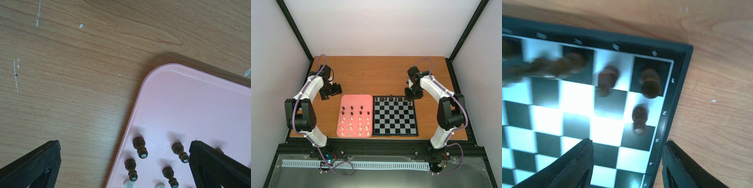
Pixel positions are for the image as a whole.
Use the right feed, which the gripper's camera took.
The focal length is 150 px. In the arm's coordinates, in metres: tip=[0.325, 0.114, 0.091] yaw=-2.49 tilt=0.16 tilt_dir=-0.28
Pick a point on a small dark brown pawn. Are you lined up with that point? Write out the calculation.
Small dark brown pawn: at (639, 115)
Spot straight below the gripper: (633, 121)
Error right in the image ≈ 0.004 m
Error up in the image ≈ 0.001 m
Image right, in the arm's axes = (cos(yaw), sin(yaw)) = (cos(-2.49), sin(-2.49)) = (-0.795, -0.606)
Image up, in the arm's axes = (-sin(yaw), cos(yaw)) = (0.606, -0.795)
Move = error right * image right + error up * image up = 0.004 * (-0.795, -0.606) + 0.001 * (0.606, -0.795) = (-0.003, -0.003) m
New position = tip + move = (0.325, 0.114) + (-0.003, -0.003) = (0.322, 0.111) m
Distance to move = sqrt((-0.003)^2 + (-0.003)^2) = 0.004 m
Lined up (within 0.02 m)? 0.004 < 0.02, so yes
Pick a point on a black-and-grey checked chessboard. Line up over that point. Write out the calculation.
Black-and-grey checked chessboard: at (680, 78)
Spot straight below the gripper: (633, 121)
Error right in the image ≈ 0.038 m
Error up in the image ≈ 0.033 m
Image right, in the arm's axes = (cos(yaw), sin(yaw)) = (cos(-2.49), sin(-2.49)) = (-0.795, -0.606)
Image up, in the arm's axes = (-sin(yaw), cos(yaw)) = (0.606, -0.795)
Move = error right * image right + error up * image up = 0.038 * (-0.795, -0.606) + 0.033 * (0.606, -0.795) = (-0.010, -0.049) m
New position = tip + move = (0.325, 0.114) + (-0.010, -0.049) = (0.315, 0.065) m
Distance to move = sqrt((-0.010)^2 + (-0.049)^2) = 0.050 m
Already lined up (within 0.02 m)? 0.050 >= 0.02, so no
